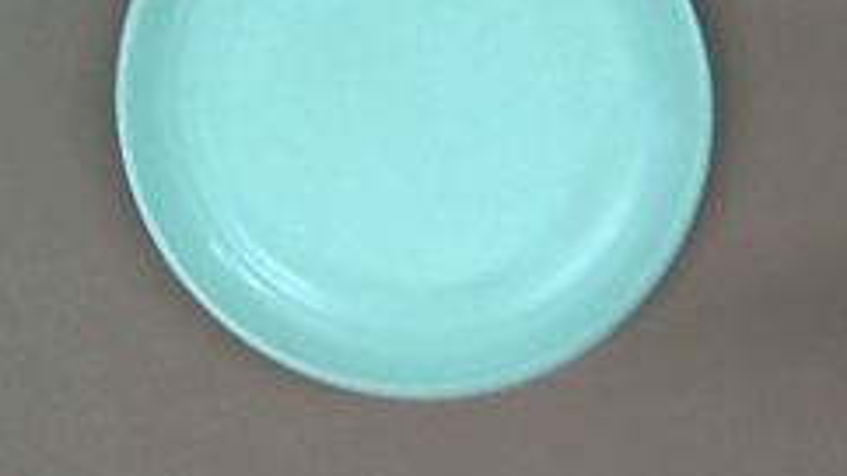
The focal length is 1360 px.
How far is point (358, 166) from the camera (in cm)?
47.9
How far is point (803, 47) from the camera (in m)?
0.481
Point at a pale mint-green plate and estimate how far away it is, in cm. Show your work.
Pixel: (418, 61)
Edge pixels: (117, 105), (708, 105)
Apparent size = 708 − 117 = 591 px
True size ≈ 19.8 cm
Depth = focal length × true size / apparent size = 1360 × 19.8 / 591 = 45.6 cm
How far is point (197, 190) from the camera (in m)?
0.472
